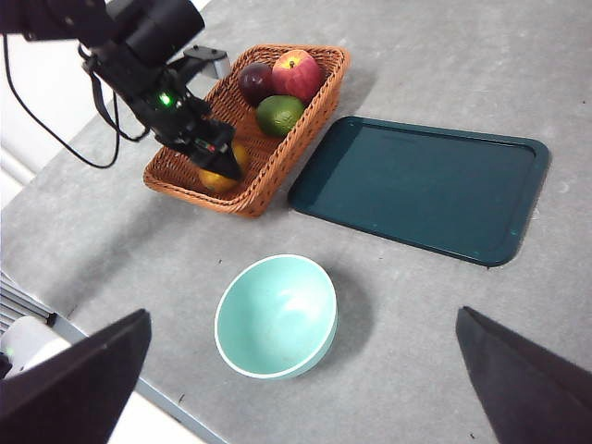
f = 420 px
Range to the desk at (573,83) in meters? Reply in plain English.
Along the camera's viewing axis, the desk is 0.490 meters out.
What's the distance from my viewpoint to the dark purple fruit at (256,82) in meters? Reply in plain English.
The dark purple fruit at (256,82) appears at a camera distance of 0.593 meters.
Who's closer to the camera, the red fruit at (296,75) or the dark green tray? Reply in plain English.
Measured from the camera, the closer of the red fruit at (296,75) and the dark green tray is the dark green tray.
